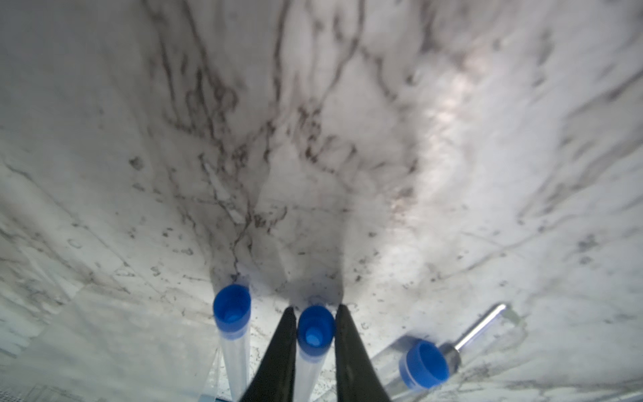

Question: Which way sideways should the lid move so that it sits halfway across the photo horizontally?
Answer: left

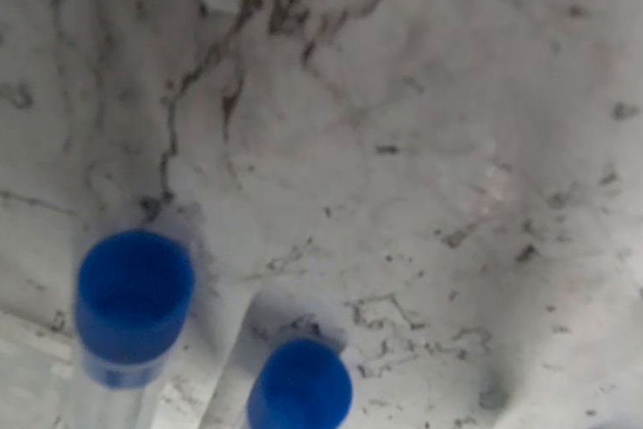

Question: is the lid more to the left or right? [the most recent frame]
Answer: left

